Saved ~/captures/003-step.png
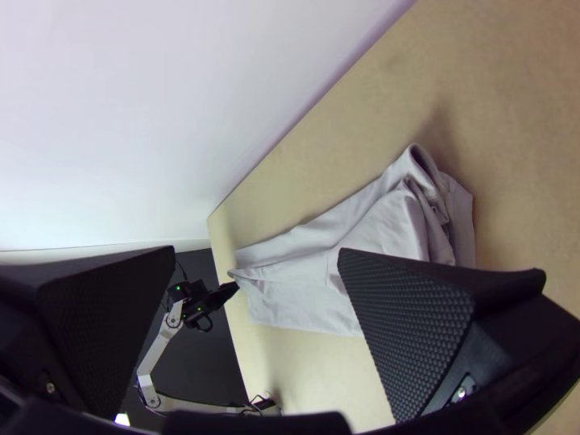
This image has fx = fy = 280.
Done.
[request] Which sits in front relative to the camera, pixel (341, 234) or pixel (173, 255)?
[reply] pixel (173, 255)
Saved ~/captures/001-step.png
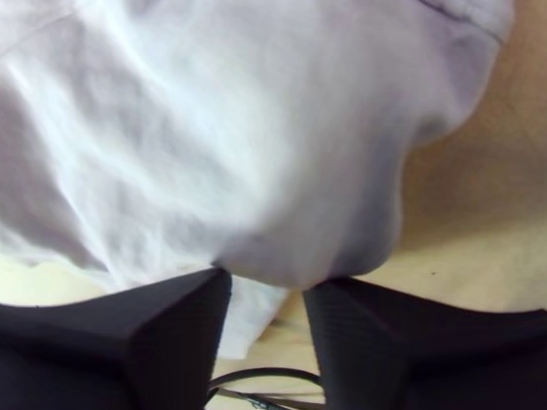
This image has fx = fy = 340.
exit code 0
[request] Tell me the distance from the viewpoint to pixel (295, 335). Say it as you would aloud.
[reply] one hundred fifty-four millimetres
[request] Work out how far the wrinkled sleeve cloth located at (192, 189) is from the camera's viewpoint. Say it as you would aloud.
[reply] ninety-seven millimetres
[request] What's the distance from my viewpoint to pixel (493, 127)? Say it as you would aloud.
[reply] seventy-six millimetres
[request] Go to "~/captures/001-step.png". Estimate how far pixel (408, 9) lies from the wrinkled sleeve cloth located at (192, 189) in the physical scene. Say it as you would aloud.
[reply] seventy-five millimetres
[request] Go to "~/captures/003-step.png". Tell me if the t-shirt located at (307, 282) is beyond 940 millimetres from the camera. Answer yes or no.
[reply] no
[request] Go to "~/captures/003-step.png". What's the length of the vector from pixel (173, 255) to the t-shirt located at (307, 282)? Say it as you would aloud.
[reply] four hundred nine millimetres
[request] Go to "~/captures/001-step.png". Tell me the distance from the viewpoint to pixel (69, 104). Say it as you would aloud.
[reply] eighty-five millimetres
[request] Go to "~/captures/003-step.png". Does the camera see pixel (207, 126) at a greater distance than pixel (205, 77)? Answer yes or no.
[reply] yes
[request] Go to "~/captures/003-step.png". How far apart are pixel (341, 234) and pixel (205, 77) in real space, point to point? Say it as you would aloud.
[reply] two hundred ninety-two millimetres
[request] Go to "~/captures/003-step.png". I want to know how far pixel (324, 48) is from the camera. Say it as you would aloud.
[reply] three hundred twenty millimetres
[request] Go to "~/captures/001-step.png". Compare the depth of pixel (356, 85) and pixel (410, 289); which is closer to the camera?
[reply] pixel (356, 85)
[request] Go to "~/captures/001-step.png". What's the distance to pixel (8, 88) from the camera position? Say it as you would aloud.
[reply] eighty-two millimetres
